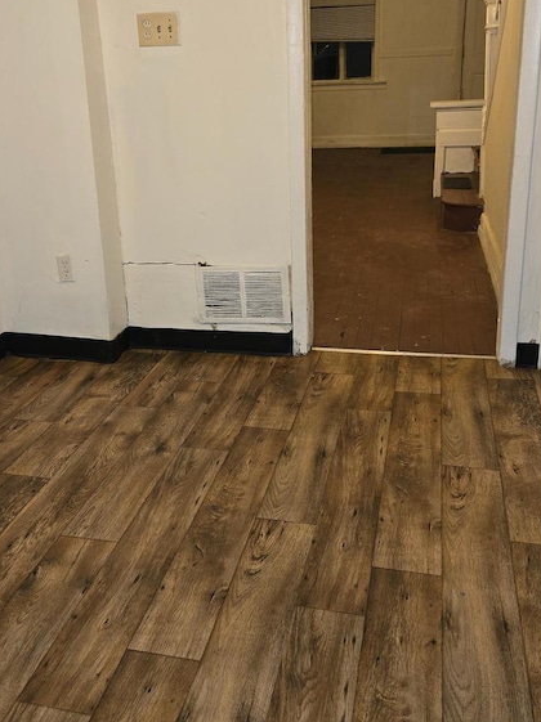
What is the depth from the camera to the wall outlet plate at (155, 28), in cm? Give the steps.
Edge pixels: (137, 29), (179, 29)
Real span across the view ~ 17.1 cm
Span in the image = 179 - 137 = 42 px
Focal length ~ 700 px
Depth = focal length * real span / span in the image = 700 * 17.1 / 42 = 285.0 cm
